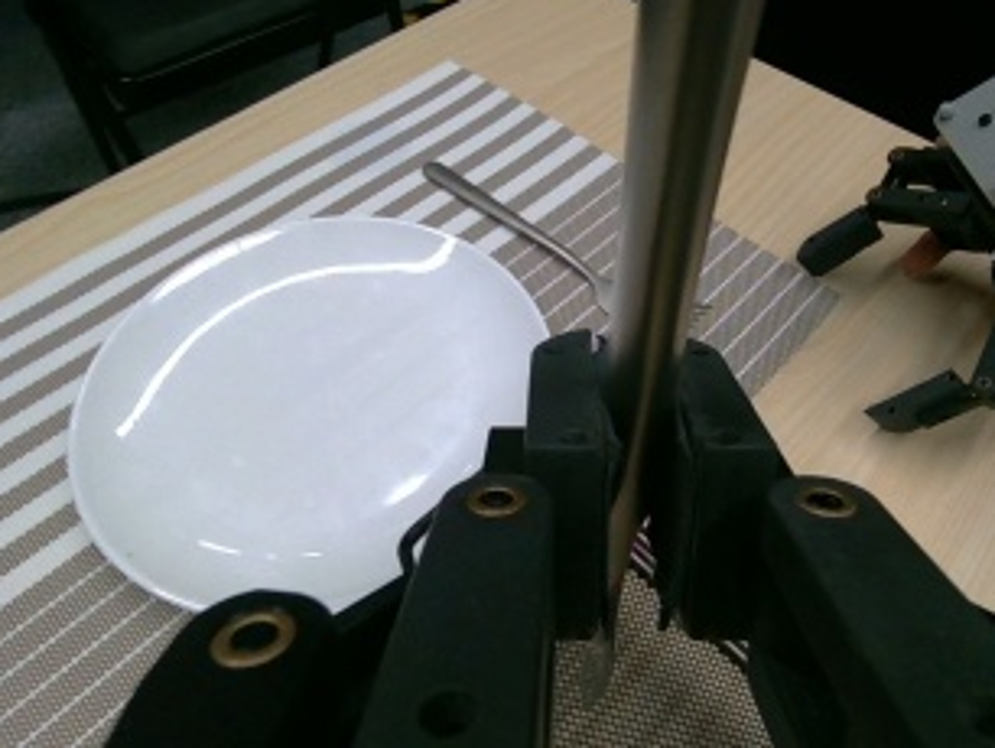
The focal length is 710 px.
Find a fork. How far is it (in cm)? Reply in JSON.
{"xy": [443, 177], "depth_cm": 40.1}
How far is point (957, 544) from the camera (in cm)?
28.8
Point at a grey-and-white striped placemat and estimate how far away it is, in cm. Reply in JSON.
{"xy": [24, 635], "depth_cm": 25.4}
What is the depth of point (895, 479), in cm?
30.4
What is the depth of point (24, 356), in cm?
32.5
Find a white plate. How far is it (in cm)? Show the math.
Location: (307, 378)
Opposite edges: (144, 584), (437, 231)
Span in the image = √((437 − 144)² + (584 − 231)²) = 459 px
True span ≈ 19.8 cm
Depth = focal length × true span / span in the image = 710 × 19.8 / 459 = 30.6 cm
